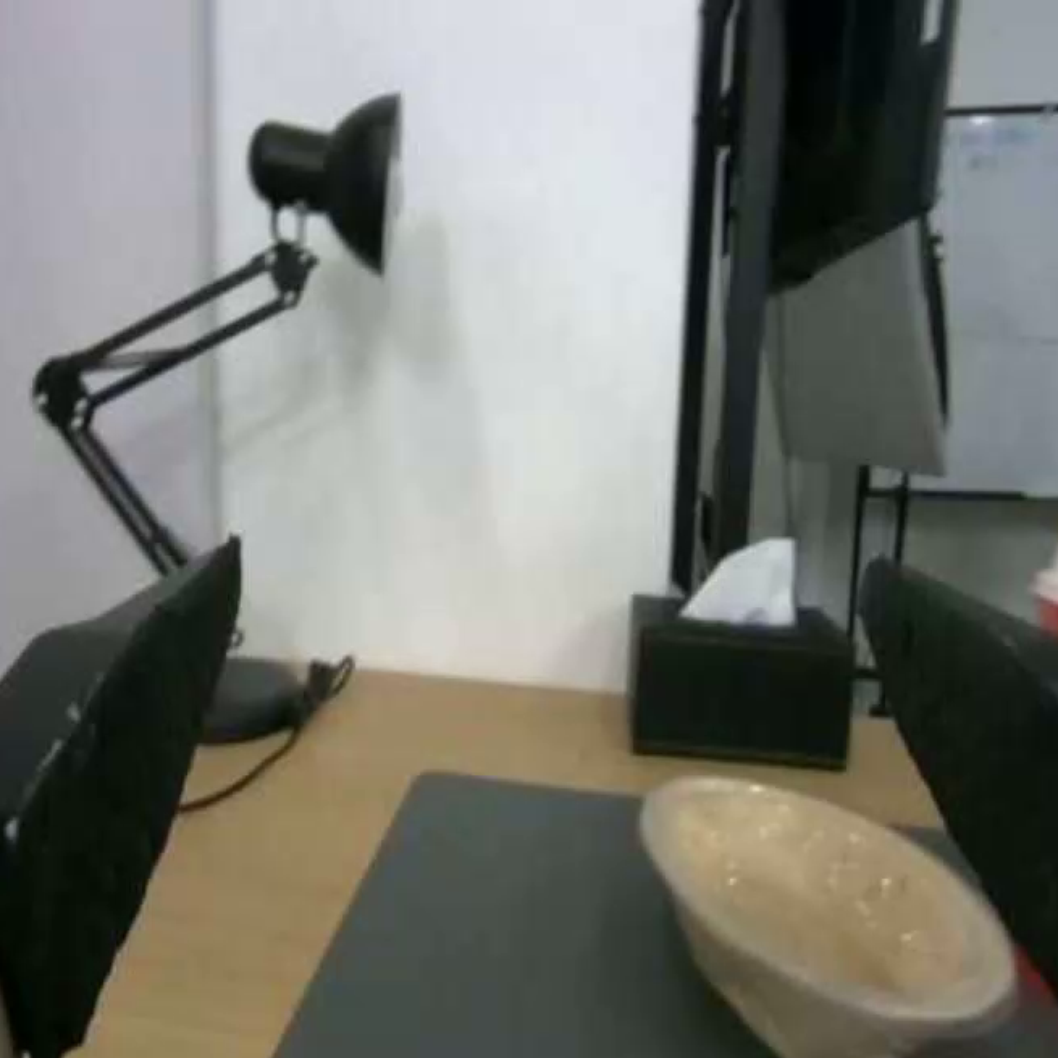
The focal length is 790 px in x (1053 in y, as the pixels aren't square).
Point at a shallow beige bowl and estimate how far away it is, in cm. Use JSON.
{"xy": [839, 939], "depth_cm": 45.5}
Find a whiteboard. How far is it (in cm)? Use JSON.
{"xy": [1055, 199], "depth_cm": 238.3}
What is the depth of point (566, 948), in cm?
48.5
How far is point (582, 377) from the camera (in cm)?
86.1
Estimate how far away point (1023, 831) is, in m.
0.094
